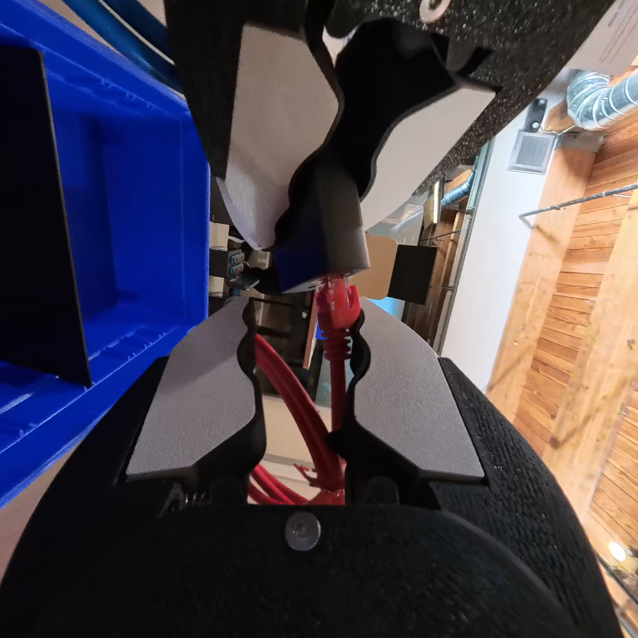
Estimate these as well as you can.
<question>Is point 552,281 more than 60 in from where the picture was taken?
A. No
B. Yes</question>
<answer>B</answer>
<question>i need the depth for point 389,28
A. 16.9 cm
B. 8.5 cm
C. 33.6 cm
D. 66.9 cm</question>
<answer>B</answer>
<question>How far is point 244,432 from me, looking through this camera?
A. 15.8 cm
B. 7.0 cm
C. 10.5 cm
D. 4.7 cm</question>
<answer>B</answer>
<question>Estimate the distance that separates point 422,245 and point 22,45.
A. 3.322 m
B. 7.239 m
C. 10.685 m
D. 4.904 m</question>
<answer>D</answer>
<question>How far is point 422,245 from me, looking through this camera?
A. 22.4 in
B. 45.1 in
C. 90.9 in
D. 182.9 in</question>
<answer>D</answer>
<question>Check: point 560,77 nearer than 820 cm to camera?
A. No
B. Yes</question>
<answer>B</answer>
